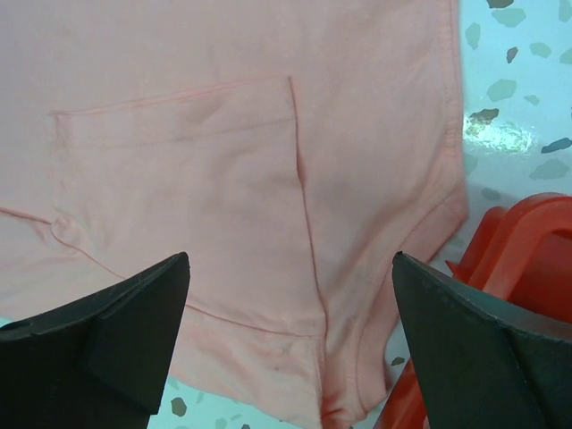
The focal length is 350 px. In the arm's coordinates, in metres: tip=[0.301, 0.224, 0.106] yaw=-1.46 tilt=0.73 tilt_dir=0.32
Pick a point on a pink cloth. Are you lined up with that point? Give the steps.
Pink cloth: pixel (310, 164)
Where the gripper would land if it went straight down: (316, 224)
Offset right in the image ≈ -0.004 m
Offset up in the image ≈ 0.040 m
Image right, in the arm's axes = (cos(yaw), sin(yaw)) = (cos(-1.46), sin(-1.46)) = (0.111, -0.994)
Image up, in the arm's axes = (-sin(yaw), cos(yaw)) = (0.994, 0.111)
Move = offset right * image right + offset up * image up = -0.004 * (0.111, -0.994) + 0.040 * (0.994, 0.111) = (0.039, 0.008) m
Target = tip + move = (0.301, 0.224) + (0.039, 0.008) = (0.340, 0.232) m
Length of the move = sqrt(0.039^2 + 0.008^2) = 0.040 m
Lined up (within 0.02 m)? 0.040 >= 0.02, so no
